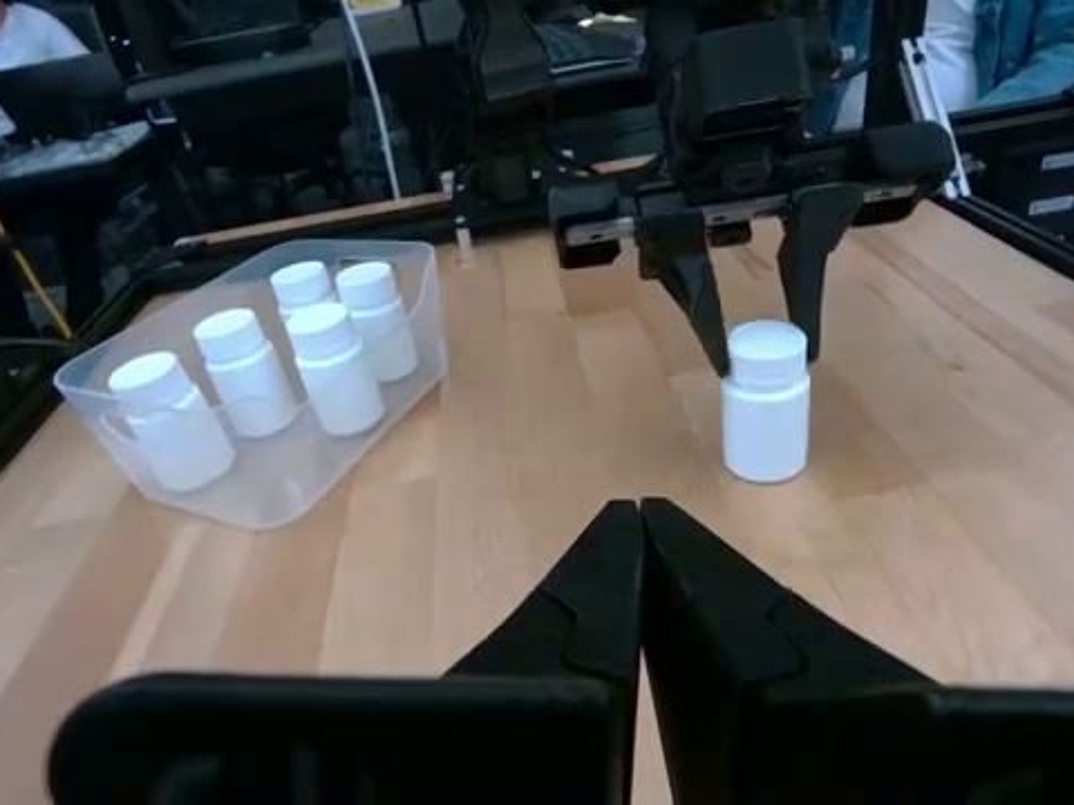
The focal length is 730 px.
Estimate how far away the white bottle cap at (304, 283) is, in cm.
46.6
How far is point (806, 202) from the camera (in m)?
0.335
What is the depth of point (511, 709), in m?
0.035
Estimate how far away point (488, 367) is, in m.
0.487
